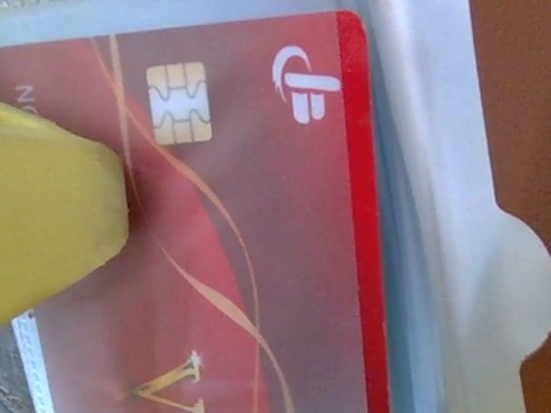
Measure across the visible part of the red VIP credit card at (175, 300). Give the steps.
Real size ≈ 5.4 cm
Opposite edges: (36, 313), (381, 281)
Apparent size = √((381 − 36)² + (313 − 281)²) = 346 px
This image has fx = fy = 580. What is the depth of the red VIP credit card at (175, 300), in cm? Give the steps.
Distance from the camera = focal length × real size / apparent size = 580 × 5.4 / 346 = 9.1 cm
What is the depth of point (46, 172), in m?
0.07
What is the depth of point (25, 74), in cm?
8.1
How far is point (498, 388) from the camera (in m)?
0.09
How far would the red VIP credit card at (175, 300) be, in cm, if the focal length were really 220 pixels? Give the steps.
Distance from the camera = focal length × real size / apparent size = 220 × 5.4 / 346 = 3.4 cm
